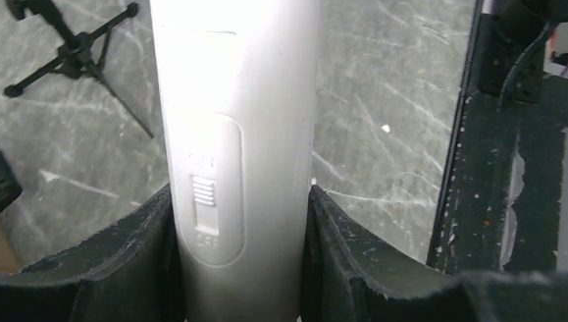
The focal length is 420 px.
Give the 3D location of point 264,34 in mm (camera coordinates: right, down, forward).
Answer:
(-4, -23, 76)

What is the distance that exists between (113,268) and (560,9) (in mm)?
498

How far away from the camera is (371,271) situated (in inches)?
3.04

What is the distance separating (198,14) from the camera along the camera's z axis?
0.073 meters

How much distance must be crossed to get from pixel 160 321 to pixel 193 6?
0.253 feet

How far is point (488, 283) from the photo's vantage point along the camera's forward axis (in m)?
0.038

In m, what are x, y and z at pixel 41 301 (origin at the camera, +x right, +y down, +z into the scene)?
(-0.029, 0.017, 0.050)

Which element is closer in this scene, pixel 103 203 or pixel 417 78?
pixel 103 203

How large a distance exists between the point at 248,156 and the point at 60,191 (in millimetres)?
446

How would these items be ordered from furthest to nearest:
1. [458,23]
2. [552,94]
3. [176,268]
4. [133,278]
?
[458,23] > [552,94] > [176,268] > [133,278]

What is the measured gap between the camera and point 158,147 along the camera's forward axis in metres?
0.480

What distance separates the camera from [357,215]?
459 mm

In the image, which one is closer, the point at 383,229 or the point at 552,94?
the point at 383,229

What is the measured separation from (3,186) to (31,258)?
0.549 ft

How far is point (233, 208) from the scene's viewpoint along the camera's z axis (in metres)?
0.092

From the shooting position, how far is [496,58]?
0.517m

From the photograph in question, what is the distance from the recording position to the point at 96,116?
492 mm

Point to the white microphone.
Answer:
[235, 100]
